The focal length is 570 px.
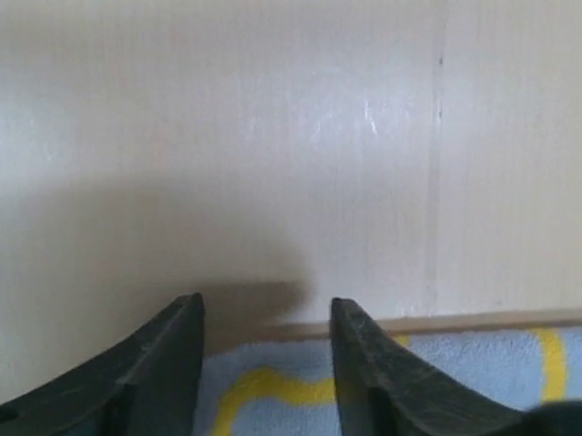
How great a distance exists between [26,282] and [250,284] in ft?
0.183

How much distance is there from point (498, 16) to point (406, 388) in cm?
11.9

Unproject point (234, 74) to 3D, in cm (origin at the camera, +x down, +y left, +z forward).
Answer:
(-3.6, 1.4, 14.3)

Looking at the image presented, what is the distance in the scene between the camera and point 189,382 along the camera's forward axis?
0.124 meters

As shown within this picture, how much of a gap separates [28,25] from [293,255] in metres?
0.084

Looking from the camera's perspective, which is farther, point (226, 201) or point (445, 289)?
point (445, 289)

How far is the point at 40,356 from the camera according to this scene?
0.140m

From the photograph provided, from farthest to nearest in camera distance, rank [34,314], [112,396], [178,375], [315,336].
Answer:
[315,336] → [34,314] → [178,375] → [112,396]

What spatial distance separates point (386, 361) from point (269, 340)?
6.4cm

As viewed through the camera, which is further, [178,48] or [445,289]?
[445,289]

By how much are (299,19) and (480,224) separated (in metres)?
0.079

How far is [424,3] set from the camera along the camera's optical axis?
154mm

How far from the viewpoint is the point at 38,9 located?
0.425 ft

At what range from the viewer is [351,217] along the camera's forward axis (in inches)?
6.22

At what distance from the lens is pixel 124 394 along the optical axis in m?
0.083

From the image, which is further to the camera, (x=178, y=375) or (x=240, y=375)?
(x=240, y=375)

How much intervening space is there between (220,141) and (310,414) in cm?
8.1

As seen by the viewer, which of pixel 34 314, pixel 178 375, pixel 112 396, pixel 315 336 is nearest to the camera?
pixel 112 396

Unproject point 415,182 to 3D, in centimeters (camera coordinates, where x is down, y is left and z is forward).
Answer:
(-1.0, -3.5, 16.2)

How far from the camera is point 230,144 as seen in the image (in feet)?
0.478

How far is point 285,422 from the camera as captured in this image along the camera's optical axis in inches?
6.24

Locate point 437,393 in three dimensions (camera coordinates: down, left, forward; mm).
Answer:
(26, -22, 83)

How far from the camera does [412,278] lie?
0.544 feet
